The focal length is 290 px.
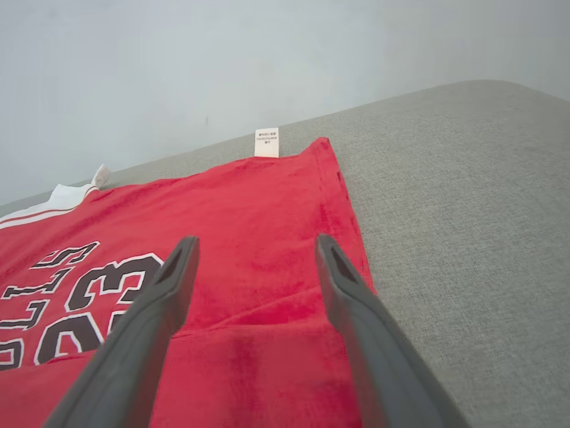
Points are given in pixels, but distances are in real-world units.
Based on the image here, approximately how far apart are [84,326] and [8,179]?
678mm

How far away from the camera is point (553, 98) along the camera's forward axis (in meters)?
0.34

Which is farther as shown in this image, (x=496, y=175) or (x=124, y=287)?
(x=496, y=175)

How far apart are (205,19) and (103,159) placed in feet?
1.14

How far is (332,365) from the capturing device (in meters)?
0.13

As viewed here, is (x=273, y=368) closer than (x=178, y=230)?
Yes

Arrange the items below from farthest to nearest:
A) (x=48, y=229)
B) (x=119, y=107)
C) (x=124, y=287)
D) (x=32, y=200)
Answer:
(x=119, y=107) > (x=32, y=200) > (x=48, y=229) > (x=124, y=287)

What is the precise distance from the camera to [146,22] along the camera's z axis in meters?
0.49

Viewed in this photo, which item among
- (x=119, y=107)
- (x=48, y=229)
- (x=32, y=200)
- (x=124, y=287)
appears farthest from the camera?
(x=119, y=107)

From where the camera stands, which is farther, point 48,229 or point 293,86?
point 293,86

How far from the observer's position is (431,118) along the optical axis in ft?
1.09

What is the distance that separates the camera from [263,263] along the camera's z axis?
0.20m

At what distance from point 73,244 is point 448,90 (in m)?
0.50

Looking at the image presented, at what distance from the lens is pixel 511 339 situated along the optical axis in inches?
5.41

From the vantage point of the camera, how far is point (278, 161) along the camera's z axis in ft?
0.98

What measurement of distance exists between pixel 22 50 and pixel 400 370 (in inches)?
29.20

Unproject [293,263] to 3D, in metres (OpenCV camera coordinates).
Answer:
(0.005, 0.032, 0.189)

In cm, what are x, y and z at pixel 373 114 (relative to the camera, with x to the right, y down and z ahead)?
(11.0, -12.5, 38.1)

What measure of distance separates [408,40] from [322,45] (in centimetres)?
14.9

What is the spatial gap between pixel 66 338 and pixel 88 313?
20 mm

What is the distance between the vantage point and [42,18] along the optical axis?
0.48 metres

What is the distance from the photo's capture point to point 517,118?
0.30 m

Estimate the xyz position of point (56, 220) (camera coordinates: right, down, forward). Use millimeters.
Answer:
(-249, 7, 299)
